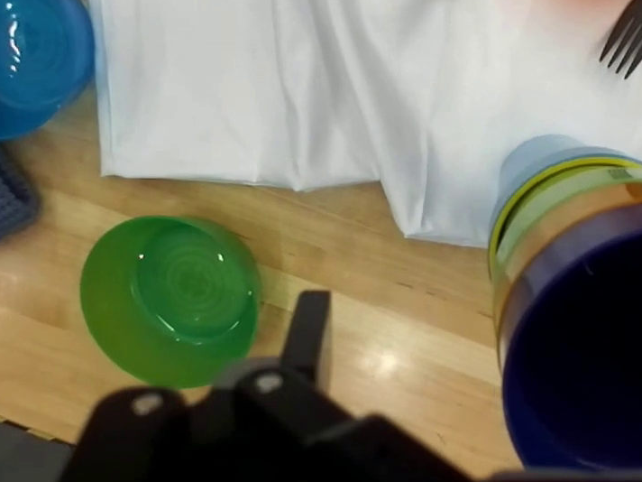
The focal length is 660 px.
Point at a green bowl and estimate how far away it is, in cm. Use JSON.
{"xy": [171, 282], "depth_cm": 47.1}
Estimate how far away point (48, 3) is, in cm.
42.4
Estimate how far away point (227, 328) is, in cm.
47.6
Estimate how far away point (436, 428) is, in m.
0.486
